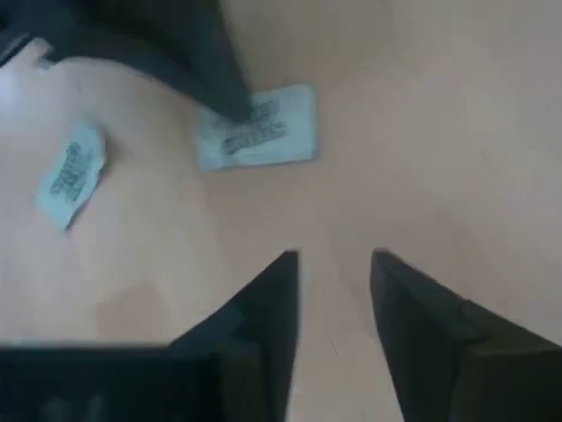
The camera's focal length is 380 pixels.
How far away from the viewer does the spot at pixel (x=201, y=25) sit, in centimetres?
Somewhere near 15.6 centimetres.

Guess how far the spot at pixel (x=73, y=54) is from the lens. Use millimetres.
Roughly 149 millimetres.

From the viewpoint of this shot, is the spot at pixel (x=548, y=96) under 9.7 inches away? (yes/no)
yes

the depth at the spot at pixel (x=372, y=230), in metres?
I'd say 0.157 metres.

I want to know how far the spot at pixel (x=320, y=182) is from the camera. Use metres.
That's 0.166 metres.

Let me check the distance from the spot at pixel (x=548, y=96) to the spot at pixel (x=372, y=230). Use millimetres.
I get 82 millimetres.

